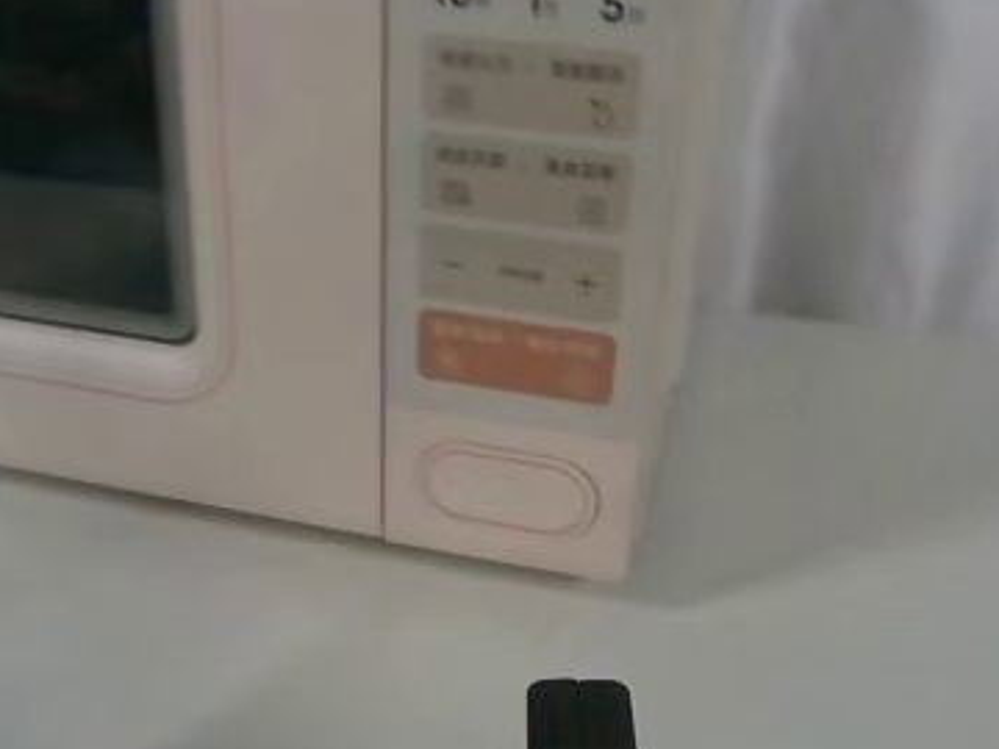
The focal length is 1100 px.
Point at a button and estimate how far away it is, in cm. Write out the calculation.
Location: (509, 486)
Edge pixels: (423, 472), (597, 507)
Span in the image = sqrt((597 - 423)^2 + (507 - 472)^2) = 177 px
True span: about 5.5 cm
Distance = focal length * true span / span in the image = 1100 * 5.5 / 177 = 34.2 cm
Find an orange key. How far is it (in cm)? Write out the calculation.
Location: (514, 353)
Edge pixels: (418, 343), (613, 371)
Span in the image = sqrt((613 - 418)^2 + (371 - 343)^2) = 197 px
True span: about 5.8 cm
Distance = focal length * true span / span in the image = 1100 * 5.8 / 197 = 32.4 cm
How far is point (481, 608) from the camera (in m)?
0.353
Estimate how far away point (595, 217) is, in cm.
29.8
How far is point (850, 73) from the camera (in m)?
0.602
